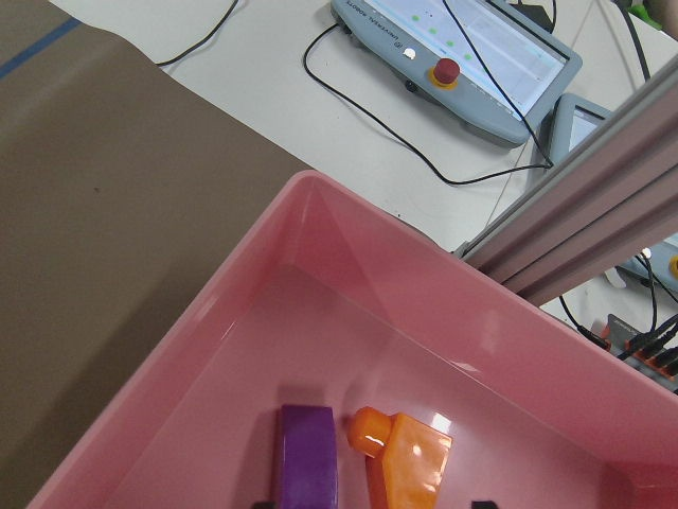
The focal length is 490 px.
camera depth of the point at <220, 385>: 31cm
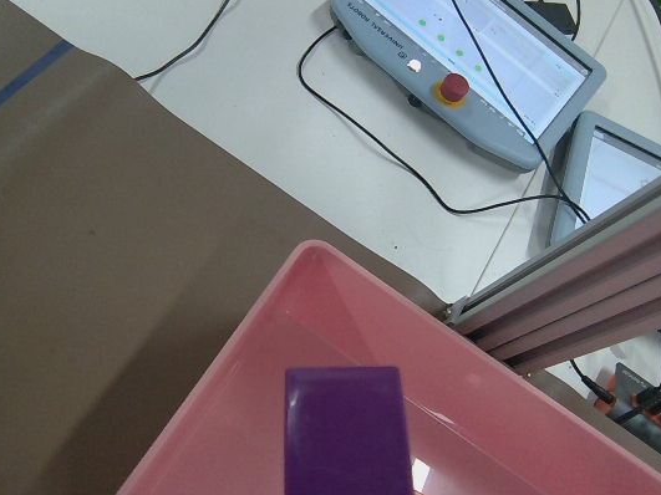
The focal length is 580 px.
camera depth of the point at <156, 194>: 42cm
